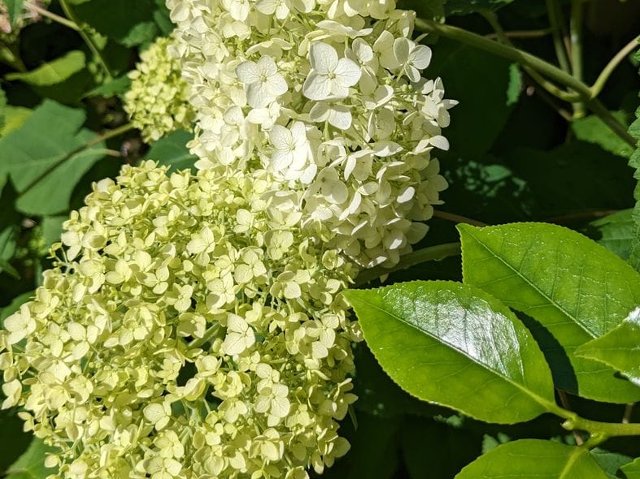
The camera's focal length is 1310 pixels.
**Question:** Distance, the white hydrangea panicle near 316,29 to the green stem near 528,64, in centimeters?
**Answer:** Approximately 12.9 centimeters

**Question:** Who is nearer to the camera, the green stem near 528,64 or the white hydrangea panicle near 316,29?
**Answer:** The white hydrangea panicle

